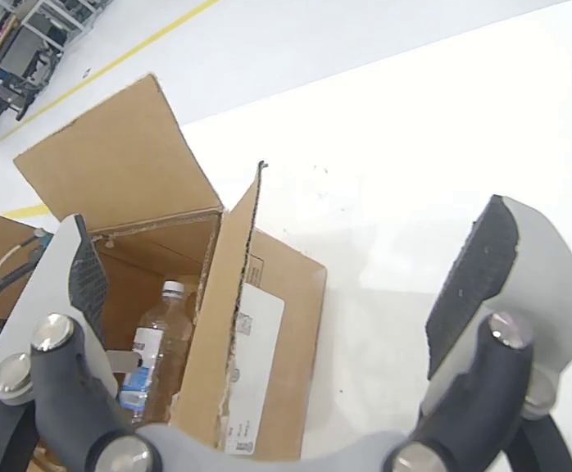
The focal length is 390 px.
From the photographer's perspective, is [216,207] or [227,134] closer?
[216,207]

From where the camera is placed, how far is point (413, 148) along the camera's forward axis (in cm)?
42.5

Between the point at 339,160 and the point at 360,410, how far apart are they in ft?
0.91

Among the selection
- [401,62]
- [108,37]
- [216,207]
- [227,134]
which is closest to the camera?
[216,207]

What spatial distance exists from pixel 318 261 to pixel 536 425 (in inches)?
14.46

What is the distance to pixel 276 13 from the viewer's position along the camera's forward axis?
6.368 feet

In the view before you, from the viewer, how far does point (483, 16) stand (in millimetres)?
1175

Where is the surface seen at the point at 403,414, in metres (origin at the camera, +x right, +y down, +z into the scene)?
(0.096, 0.150, 0.337)

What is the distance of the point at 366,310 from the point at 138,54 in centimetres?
322.2

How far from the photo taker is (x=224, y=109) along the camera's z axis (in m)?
1.89

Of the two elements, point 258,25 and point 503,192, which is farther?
point 258,25

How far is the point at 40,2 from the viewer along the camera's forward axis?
13.937ft

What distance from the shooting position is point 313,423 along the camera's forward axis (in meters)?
0.39

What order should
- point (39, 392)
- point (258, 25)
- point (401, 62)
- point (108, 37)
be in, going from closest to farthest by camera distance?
point (39, 392), point (401, 62), point (258, 25), point (108, 37)

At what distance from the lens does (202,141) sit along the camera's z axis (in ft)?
2.33

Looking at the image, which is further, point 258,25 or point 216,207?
point 258,25

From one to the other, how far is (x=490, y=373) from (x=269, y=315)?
28.2 centimetres

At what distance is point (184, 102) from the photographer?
85.87 inches

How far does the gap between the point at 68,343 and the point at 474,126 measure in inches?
16.03

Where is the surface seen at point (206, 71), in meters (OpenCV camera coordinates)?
(-0.468, -0.920, 2.160)

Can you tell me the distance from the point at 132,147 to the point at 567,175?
1.205 feet

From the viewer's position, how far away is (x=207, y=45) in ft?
7.47

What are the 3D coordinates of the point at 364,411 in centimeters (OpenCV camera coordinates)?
(6.7, 15.7, 36.0)
